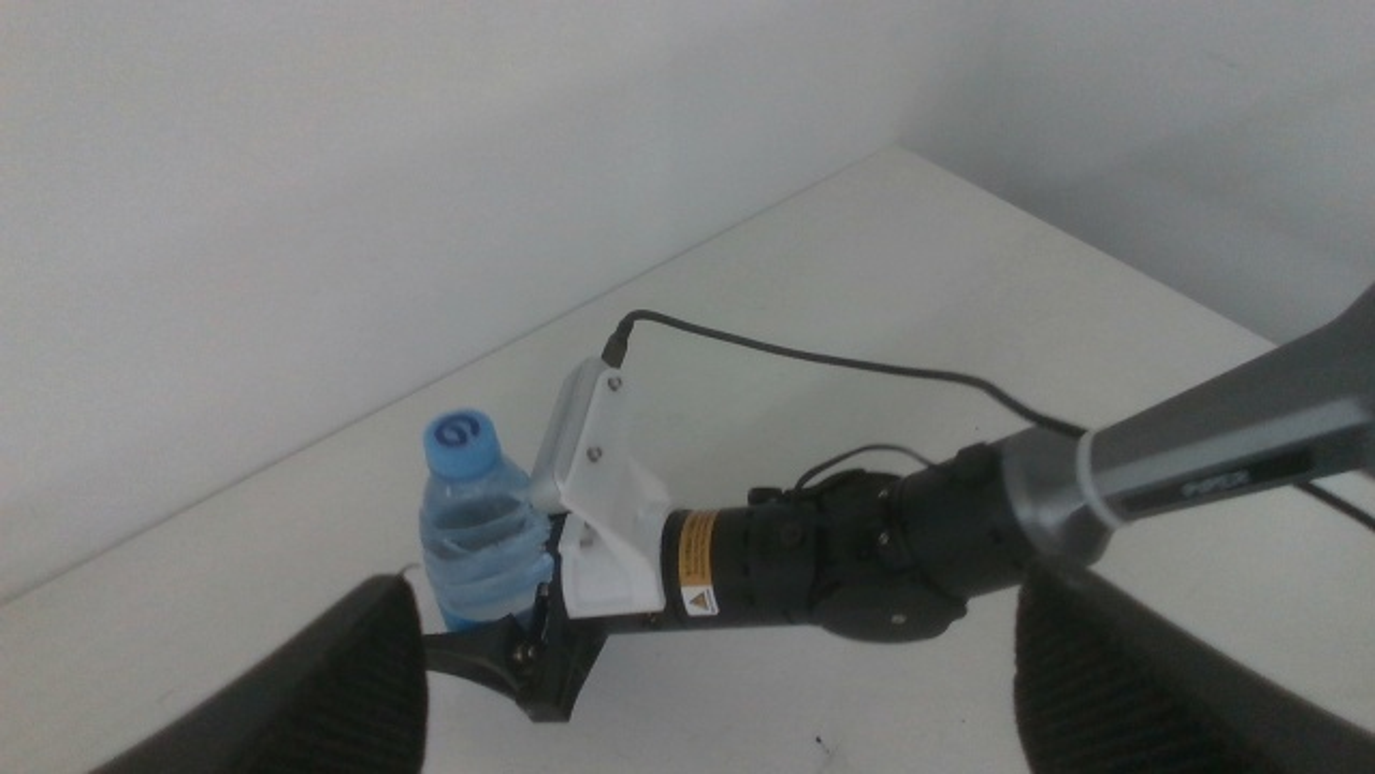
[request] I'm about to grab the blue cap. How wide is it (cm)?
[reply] 3.2 centimeters
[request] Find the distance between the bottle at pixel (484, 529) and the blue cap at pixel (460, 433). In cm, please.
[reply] 4.7 centimeters
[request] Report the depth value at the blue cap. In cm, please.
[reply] 43.5 centimeters
